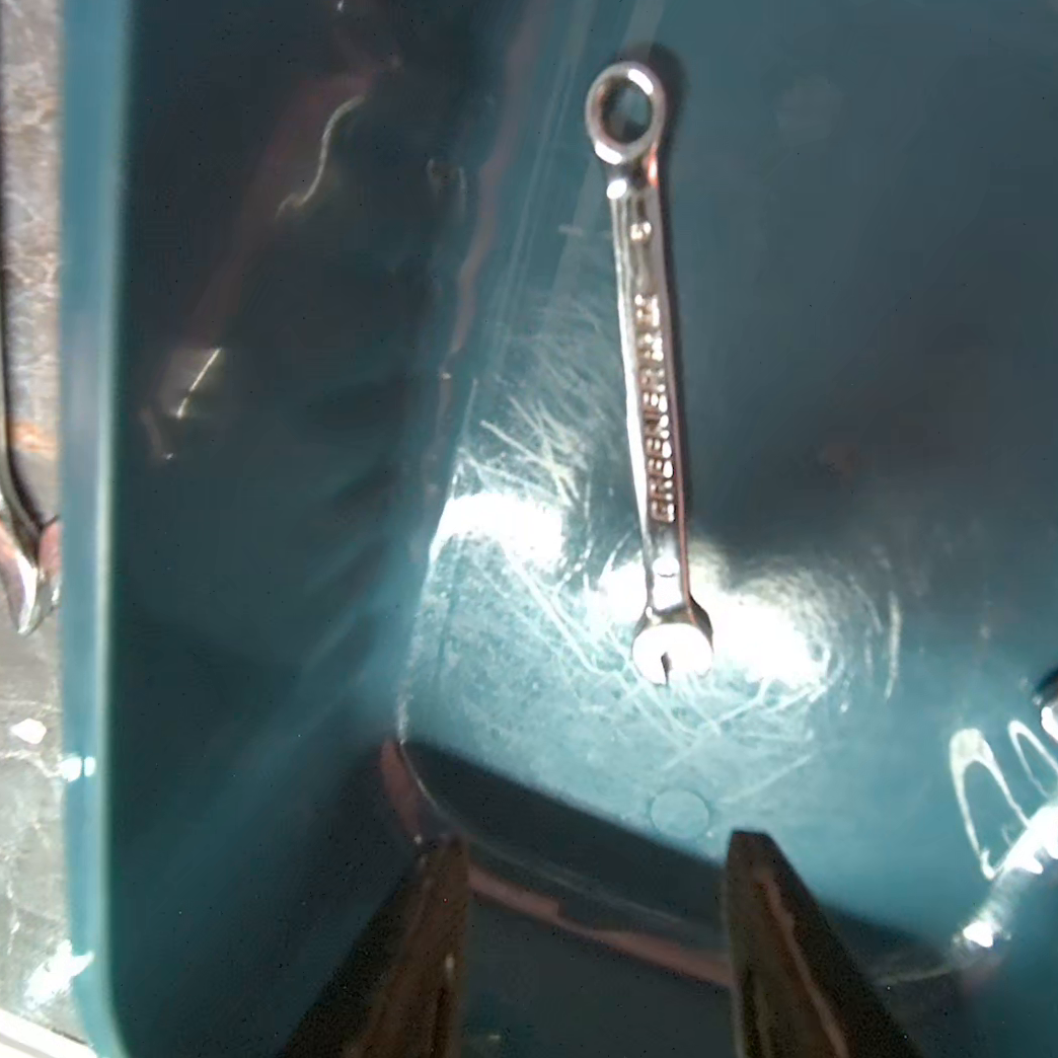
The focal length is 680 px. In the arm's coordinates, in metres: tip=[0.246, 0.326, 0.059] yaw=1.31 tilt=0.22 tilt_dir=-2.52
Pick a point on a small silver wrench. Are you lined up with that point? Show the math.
Small silver wrench: pixel (676, 634)
Going straight down, the gripper lands at: (631, 692)
Error right in the image ≈ 0.009 m
Error up in the image ≈ 0.013 m
Image right, in the arm's axes = (cos(yaw), sin(yaw)) = (cos(1.31), sin(1.31)) = (0.258, 0.966)
Image up, in the arm's axes = (-sin(yaw), cos(yaw)) = (-0.966, 0.258)
Move = error right × image right + error up × image up = 0.009 × (0.258, 0.966) + 0.013 × (-0.966, 0.258) = (-0.010, 0.012) m
Target = tip + move = (0.246, 0.326) + (-0.010, 0.012) = (0.236, 0.338) m
Distance to move = √((-0.010)² + 0.012²) = 0.016 m
Lined up (within 0.02 m)? 0.016 < 0.02, so yes
